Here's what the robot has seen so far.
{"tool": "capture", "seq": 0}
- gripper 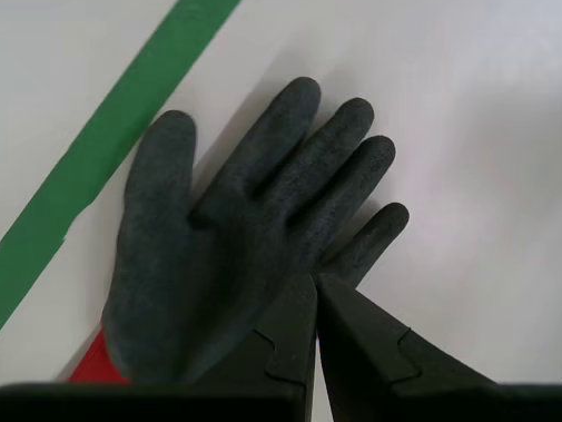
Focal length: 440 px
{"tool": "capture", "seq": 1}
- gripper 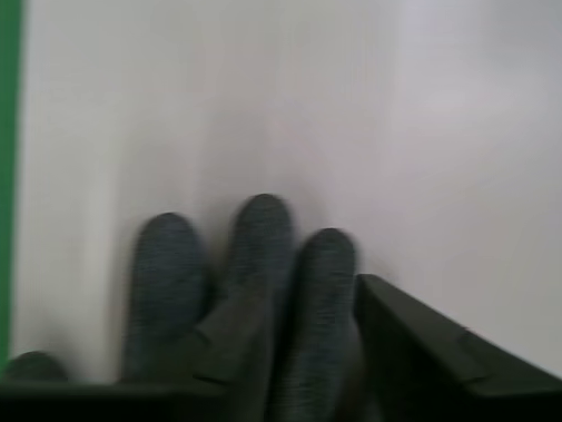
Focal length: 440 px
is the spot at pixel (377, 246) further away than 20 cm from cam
no

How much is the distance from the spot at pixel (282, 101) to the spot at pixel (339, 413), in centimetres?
10.6 cm

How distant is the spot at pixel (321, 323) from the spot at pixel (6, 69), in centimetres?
13.1 cm

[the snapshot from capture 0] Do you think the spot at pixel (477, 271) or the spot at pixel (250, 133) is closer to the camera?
the spot at pixel (250, 133)

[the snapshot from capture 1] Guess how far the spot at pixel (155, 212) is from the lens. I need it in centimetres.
15.1 cm

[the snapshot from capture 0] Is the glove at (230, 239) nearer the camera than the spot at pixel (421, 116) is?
yes

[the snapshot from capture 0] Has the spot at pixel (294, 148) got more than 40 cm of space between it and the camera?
no

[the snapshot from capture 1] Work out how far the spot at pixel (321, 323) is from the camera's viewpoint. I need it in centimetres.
13.4 cm

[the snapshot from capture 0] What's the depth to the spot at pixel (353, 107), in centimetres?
22.5 cm

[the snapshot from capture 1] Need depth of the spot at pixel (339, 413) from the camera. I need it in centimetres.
14.4 cm

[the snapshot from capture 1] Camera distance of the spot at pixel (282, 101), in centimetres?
14.9 cm

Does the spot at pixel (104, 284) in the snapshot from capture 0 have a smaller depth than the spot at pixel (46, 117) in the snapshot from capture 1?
no

